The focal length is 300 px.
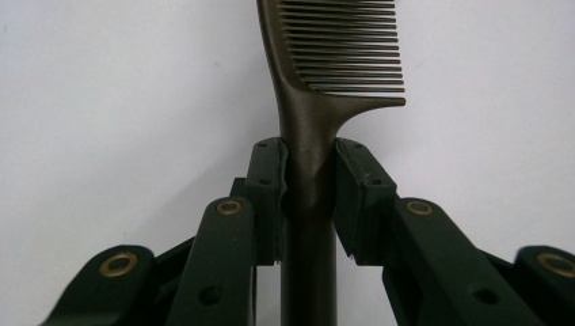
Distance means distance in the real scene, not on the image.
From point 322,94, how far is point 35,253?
0.462 feet

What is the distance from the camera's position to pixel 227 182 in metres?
0.141

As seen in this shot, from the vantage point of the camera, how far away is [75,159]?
13.9 cm

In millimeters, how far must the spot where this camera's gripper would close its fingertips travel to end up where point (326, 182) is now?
18

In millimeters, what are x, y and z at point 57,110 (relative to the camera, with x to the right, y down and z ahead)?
(-114, -26, 145)

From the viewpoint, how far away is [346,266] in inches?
5.30

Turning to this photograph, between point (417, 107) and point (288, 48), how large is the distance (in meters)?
0.095

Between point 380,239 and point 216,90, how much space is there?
11.3cm

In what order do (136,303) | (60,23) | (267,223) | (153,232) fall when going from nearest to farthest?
(136,303) < (267,223) < (153,232) < (60,23)

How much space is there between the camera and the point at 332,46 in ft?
0.309

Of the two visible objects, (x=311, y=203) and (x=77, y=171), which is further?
(x=77, y=171)

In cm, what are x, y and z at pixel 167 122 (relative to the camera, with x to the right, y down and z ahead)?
(-6.0, -2.0, 14.6)

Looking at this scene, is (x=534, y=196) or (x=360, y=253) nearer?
(x=360, y=253)

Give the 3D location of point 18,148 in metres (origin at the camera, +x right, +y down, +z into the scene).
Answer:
(-0.128, -0.007, 0.139)

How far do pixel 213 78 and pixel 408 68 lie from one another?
0.106 m

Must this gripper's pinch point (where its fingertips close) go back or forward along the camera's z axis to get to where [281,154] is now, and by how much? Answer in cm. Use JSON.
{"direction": "back", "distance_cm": 2.1}

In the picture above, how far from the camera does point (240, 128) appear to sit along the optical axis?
0.148 meters

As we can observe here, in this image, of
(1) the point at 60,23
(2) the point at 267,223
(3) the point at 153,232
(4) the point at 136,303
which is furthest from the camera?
(1) the point at 60,23

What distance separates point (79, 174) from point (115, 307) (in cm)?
11.4

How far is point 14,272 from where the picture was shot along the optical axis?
0.413ft

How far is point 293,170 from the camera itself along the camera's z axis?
9.3cm

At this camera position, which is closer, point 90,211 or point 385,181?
point 385,181

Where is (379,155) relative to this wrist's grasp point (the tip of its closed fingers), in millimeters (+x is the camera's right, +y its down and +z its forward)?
(36, -6, 37)

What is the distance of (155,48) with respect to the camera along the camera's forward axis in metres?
0.156

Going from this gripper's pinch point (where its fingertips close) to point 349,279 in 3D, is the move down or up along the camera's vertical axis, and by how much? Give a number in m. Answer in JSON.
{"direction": "down", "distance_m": 0.051}

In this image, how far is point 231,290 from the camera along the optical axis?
0.159 ft

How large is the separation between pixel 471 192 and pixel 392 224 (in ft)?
0.332
